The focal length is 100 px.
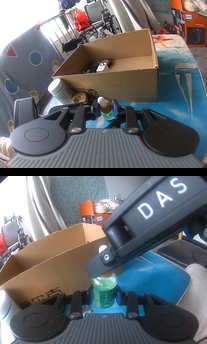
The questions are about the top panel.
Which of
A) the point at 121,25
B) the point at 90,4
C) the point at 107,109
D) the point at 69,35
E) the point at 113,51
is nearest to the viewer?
the point at 107,109

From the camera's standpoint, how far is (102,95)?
26.7 centimetres

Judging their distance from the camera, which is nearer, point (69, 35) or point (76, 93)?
point (76, 93)

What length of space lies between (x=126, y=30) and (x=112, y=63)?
1.04 m

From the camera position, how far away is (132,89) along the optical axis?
206mm

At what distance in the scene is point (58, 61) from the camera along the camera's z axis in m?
1.46

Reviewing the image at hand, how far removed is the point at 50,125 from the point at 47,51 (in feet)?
5.07

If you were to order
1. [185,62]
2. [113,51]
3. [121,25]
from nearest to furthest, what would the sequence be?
[185,62], [113,51], [121,25]

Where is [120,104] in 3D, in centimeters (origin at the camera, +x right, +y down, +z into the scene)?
(4.1, 6.9, 25.5)

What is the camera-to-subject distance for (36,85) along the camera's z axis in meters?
1.11

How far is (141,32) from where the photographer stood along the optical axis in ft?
0.97

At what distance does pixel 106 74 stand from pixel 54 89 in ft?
0.52

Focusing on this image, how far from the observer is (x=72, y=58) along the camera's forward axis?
0.38m

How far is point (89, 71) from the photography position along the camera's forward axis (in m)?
0.42

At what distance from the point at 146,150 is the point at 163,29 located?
1.63 m

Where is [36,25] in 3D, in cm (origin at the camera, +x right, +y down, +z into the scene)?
(-104.0, -80.6, 103.4)

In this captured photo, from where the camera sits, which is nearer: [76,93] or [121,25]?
[76,93]

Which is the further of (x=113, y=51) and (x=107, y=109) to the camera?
(x=113, y=51)

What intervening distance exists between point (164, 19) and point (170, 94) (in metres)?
1.83

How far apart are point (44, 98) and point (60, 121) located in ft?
4.80

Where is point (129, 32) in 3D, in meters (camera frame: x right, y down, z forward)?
(0.088, -0.166, 0.314)

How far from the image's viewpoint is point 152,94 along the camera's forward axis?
0.644ft

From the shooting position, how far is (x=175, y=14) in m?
0.85
